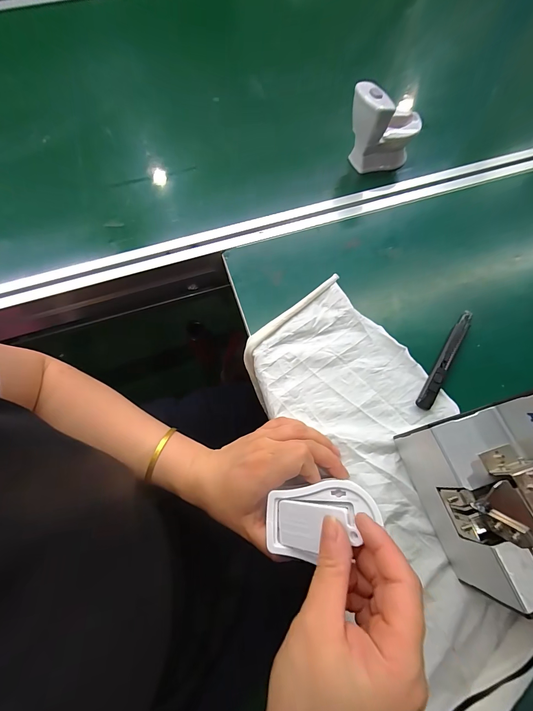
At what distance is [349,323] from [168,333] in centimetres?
72.0

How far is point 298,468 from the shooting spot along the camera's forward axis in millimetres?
253

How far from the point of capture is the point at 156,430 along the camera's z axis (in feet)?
1.028

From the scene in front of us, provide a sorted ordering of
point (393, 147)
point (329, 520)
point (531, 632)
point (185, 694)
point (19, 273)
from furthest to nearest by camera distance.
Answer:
point (393, 147)
point (19, 273)
point (185, 694)
point (531, 632)
point (329, 520)

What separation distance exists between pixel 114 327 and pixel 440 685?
3.219 ft

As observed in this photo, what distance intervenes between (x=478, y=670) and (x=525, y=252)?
5.689 feet

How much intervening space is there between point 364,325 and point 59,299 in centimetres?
38.4

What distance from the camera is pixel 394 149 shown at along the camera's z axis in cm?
44.8

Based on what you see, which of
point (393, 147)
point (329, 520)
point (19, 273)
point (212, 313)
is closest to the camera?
point (329, 520)

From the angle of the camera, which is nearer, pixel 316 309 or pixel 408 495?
pixel 408 495

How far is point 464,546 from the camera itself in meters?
0.263

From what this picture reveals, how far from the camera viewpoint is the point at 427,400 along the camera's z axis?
0.314 m

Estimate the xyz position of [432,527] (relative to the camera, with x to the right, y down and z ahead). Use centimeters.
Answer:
(15.3, 15.9, 27.6)

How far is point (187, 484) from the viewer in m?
0.281

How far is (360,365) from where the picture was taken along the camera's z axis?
13.31 inches

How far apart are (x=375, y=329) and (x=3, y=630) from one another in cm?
36.2

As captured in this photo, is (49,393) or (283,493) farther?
(49,393)

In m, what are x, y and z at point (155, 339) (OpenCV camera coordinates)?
(-0.353, -0.051, 0.952)

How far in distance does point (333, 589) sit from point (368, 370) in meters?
0.214

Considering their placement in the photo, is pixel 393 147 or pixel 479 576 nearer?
pixel 479 576

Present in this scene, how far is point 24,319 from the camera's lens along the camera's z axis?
0.401m

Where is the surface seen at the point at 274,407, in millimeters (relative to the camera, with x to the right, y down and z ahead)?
(9, 56, 322)

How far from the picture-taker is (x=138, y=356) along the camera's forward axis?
0.960 metres
